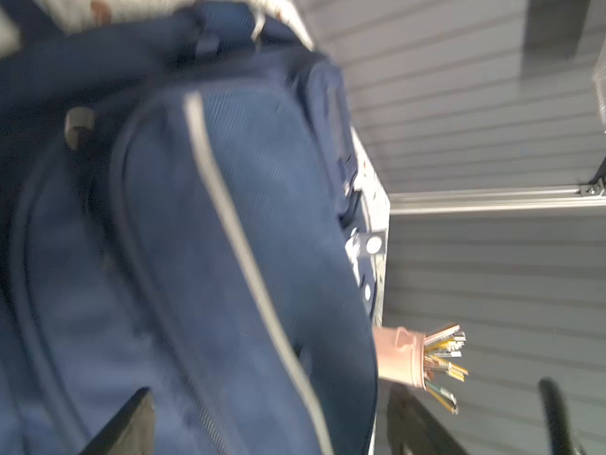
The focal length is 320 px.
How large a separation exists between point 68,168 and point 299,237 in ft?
0.43

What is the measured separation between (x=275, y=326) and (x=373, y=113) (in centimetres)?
57.3

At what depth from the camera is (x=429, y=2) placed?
44.9cm

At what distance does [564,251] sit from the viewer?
0.76m

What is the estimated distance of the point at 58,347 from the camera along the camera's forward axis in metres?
0.12

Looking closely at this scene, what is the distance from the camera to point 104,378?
12.5 centimetres

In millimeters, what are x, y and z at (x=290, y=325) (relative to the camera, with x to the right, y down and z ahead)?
(-9, 56, 198)

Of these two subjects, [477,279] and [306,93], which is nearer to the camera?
[306,93]

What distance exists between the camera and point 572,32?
46.4 cm

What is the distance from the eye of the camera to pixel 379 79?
1.905ft

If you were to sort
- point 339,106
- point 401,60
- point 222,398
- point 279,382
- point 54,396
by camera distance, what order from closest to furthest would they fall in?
point 54,396, point 222,398, point 279,382, point 339,106, point 401,60

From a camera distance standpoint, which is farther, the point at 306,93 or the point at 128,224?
the point at 306,93

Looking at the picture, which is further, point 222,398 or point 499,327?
point 499,327

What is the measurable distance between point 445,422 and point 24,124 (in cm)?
86.6

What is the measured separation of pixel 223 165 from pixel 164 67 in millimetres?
89

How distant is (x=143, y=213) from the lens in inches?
5.18

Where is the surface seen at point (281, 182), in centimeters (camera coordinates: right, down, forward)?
(-1.4, -2.6, 19.6)

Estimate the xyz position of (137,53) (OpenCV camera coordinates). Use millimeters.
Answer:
(-102, -100, 184)

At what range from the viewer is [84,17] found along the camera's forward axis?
0.610ft

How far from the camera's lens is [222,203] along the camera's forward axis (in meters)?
0.16

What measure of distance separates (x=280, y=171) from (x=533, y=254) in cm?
79.4

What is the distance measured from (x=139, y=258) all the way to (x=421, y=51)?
1.766 ft

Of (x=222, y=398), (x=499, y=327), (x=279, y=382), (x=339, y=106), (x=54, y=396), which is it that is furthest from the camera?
(x=499, y=327)
